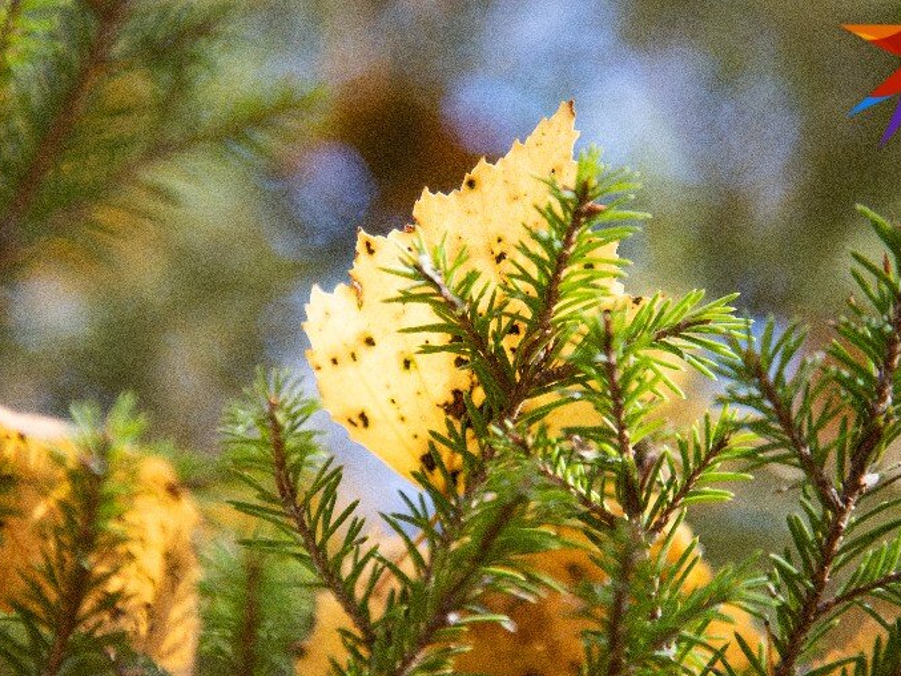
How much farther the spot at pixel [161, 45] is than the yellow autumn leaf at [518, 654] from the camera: 3.0 in.
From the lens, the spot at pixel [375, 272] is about 7.4 in away.
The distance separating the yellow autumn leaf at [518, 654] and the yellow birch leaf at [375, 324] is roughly 1.9 in.
